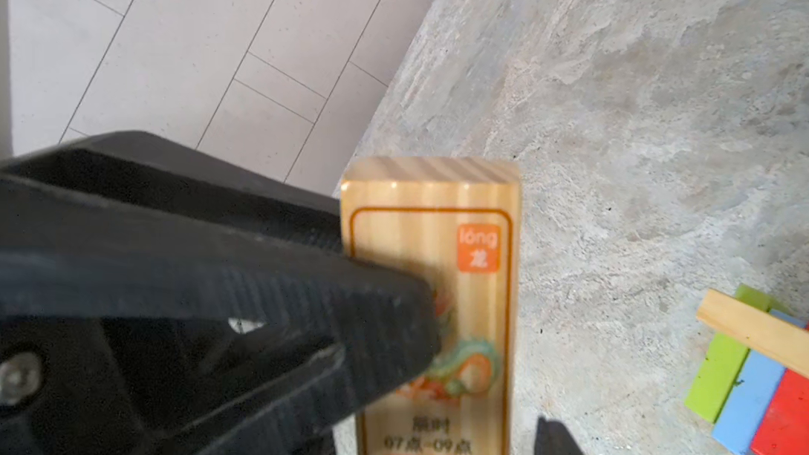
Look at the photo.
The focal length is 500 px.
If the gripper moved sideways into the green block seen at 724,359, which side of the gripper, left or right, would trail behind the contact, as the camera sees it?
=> left
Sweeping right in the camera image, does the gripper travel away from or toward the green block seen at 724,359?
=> toward
